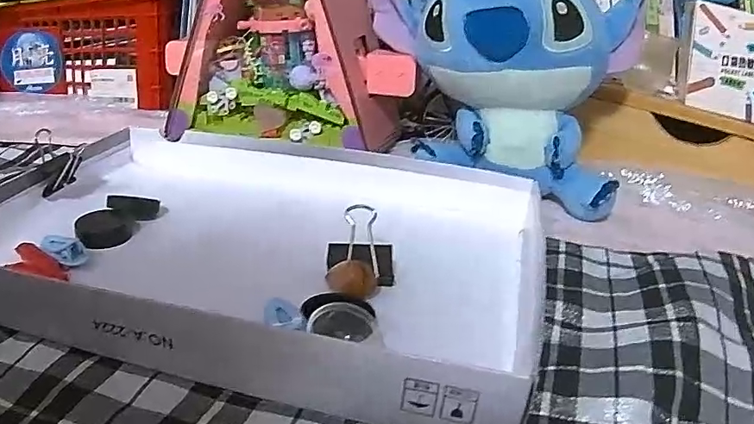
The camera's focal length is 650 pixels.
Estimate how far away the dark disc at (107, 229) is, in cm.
36.8
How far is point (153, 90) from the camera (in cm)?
62.1
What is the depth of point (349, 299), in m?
0.294
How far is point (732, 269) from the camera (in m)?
0.329
